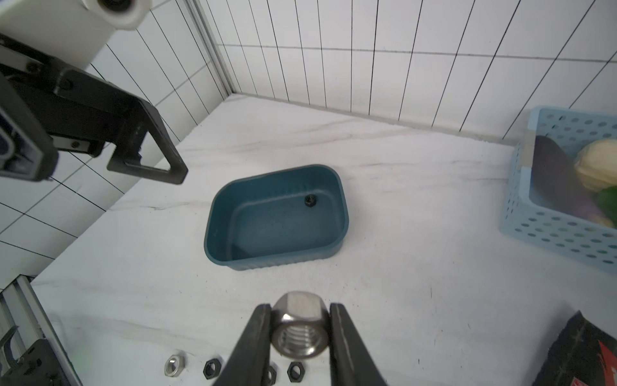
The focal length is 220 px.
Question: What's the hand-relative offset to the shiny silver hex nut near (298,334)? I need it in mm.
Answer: Left by 1 mm, down by 2 mm, back by 6 mm.

